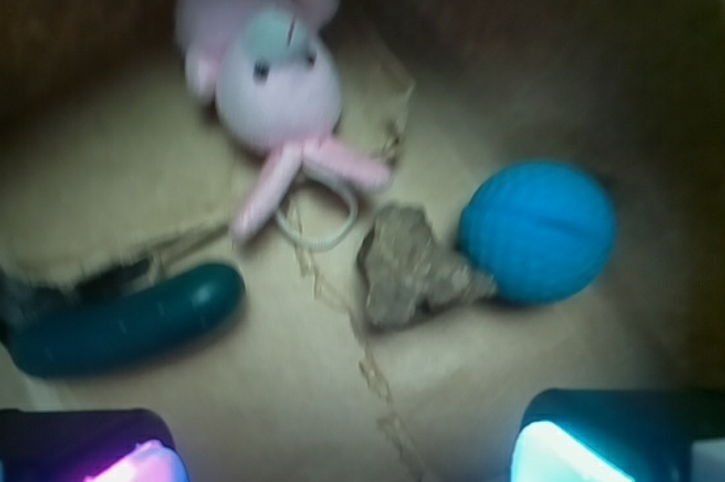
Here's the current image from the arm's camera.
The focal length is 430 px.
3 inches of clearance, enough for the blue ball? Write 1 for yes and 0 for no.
1
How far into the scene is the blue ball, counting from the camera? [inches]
4.2
